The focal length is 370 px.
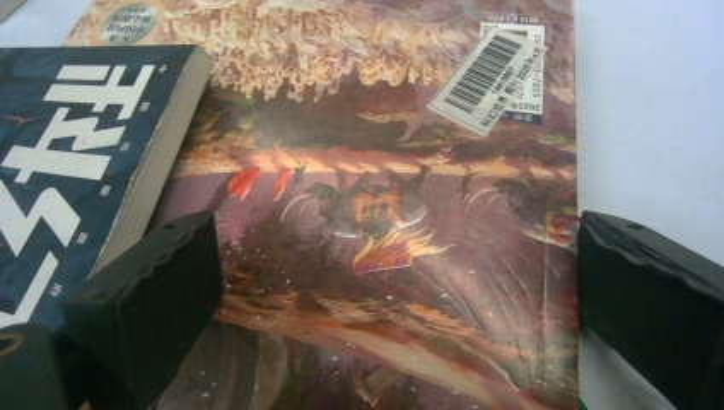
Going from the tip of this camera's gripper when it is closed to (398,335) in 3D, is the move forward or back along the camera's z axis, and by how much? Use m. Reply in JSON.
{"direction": "back", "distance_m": 0.026}

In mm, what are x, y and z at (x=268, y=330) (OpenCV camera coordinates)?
(-22, 31, 90)

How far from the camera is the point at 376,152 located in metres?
0.107

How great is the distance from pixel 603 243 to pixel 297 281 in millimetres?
68

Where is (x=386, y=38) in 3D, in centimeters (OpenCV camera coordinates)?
(0.9, -5.6, 12.4)

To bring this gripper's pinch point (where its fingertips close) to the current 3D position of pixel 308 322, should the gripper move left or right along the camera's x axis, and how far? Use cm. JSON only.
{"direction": "left", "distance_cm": 2.2}

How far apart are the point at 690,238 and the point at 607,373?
5.8 centimetres

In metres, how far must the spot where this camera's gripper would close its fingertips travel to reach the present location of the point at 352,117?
0.035

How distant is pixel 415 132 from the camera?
0.108 m

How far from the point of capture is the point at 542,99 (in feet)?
0.353

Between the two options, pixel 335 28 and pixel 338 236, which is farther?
pixel 335 28

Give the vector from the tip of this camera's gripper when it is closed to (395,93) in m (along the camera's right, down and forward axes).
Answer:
(0.002, -0.041, 0.002)

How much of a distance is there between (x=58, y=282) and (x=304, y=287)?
62 millimetres

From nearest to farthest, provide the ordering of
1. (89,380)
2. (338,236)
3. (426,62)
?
(89,380), (338,236), (426,62)

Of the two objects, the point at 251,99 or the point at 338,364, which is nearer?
the point at 338,364

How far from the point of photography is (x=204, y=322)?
0.079 meters

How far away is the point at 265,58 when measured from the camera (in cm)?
12.7

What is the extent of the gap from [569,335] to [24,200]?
0.482 feet

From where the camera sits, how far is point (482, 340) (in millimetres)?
83

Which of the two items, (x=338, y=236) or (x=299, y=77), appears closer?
(x=338, y=236)

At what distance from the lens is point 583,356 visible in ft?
0.272

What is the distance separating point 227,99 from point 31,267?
0.232ft

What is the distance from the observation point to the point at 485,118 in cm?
10.7

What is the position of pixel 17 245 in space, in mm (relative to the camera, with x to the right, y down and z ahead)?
(-92, 11, 99)

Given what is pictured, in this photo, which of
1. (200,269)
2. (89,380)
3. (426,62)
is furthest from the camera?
(426,62)

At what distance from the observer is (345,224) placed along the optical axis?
0.099 meters

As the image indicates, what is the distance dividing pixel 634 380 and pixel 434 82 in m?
0.091
